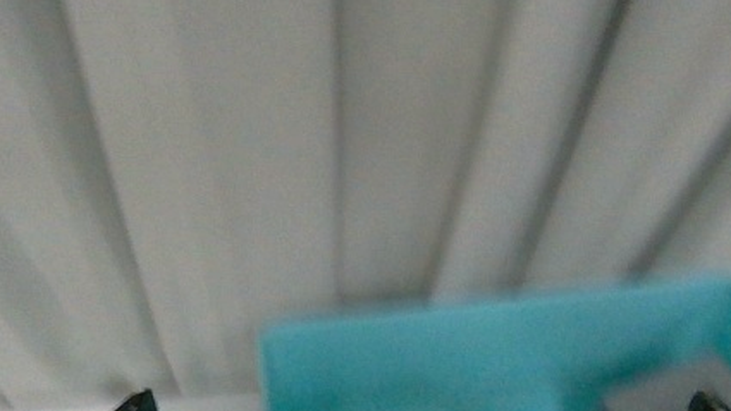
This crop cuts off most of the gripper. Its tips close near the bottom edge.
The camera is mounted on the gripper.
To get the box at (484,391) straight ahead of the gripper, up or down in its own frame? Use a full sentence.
To aim directly at the box at (484,391), the end effector must shift, in its own frame, down.
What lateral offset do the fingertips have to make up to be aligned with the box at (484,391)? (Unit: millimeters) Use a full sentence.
The TCP must translate sideways to align with the box at (484,391), by 92 mm to the right.
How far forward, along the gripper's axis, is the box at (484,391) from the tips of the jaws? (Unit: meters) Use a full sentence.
Along the gripper's pointing direction, the box at (484,391) lies ahead of the fingertips by 0.300 m.
